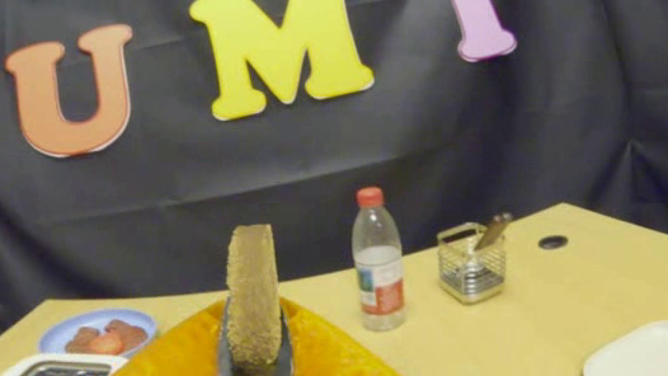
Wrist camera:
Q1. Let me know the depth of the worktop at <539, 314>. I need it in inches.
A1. 18.7 inches

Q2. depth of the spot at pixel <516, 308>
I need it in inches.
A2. 20.1 inches

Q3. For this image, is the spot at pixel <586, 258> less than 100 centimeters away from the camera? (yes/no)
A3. Yes

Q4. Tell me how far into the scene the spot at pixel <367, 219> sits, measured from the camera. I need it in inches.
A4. 20.0 inches

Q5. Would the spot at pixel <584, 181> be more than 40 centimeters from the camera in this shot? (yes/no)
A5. Yes

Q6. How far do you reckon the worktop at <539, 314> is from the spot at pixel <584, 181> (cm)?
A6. 67.1 centimeters

